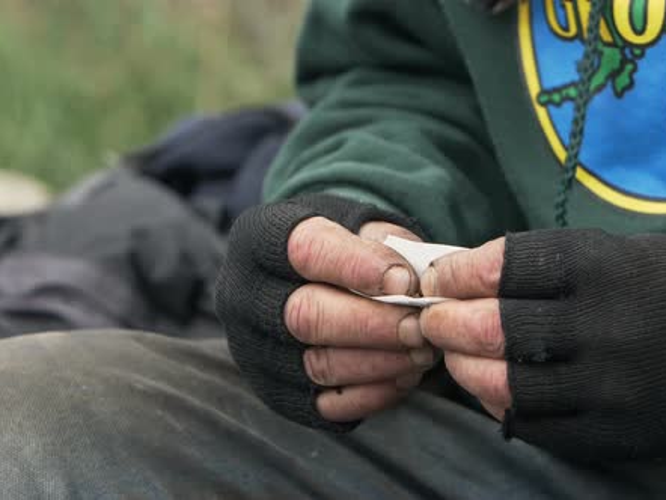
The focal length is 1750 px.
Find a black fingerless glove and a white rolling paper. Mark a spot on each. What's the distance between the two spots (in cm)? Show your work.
Black fingerless glove: pixel (617, 344), depth: about 60.5 cm
White rolling paper: pixel (418, 264), depth: about 65.0 cm
Difference across the image: about 7.5 cm
Depth difference = 65.0 - 60.5 = 4.5 cm
Total distance = sqrt(difference across the image^2 + depth difference^2) = sqrt(7.5^2 + 4.5^2) = 8.7 cm
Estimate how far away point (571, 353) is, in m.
0.61
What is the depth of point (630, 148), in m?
0.76
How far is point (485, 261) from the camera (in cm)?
61.7
